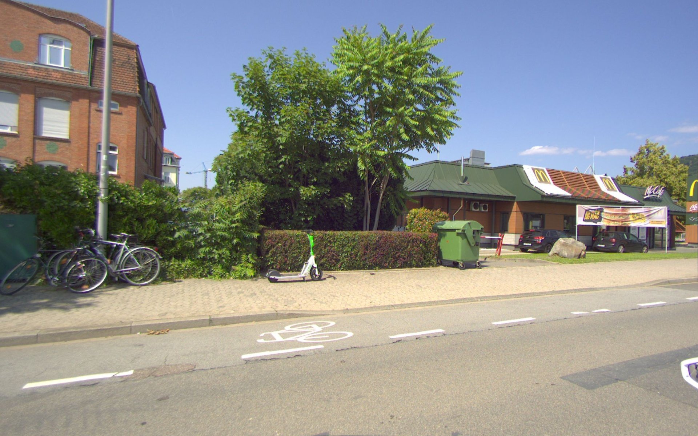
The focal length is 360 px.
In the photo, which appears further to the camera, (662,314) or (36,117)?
(36,117)

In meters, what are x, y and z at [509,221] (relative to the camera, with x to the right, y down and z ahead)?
(10.28, 0.07, 23.24)

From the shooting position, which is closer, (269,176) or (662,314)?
(662,314)

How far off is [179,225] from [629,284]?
457 inches

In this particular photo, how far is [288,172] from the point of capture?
34.1 ft

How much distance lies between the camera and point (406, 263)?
10531 millimetres

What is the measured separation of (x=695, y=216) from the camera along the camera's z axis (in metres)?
22.9

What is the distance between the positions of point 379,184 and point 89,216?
802cm

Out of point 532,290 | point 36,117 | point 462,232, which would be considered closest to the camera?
point 532,290

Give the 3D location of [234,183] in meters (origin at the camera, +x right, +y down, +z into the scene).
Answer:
(-3.00, -0.91, 9.17)

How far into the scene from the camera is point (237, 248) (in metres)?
8.52

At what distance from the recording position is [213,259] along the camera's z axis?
26.7 ft

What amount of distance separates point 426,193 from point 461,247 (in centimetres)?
1241

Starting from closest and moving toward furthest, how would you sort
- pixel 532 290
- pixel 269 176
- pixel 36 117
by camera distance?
pixel 532 290, pixel 269 176, pixel 36 117

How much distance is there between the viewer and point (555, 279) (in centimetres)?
960

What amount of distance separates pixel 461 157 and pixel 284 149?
18161mm

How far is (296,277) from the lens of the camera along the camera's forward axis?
27.5ft

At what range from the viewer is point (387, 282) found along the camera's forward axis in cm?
826

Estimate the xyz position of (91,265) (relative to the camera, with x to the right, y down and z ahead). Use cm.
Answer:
(-486, 80, 668)

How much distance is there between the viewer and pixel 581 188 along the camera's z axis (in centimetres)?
2435

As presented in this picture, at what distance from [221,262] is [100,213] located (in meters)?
2.51

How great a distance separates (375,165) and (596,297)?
7.17m

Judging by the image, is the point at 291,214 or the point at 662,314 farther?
the point at 291,214
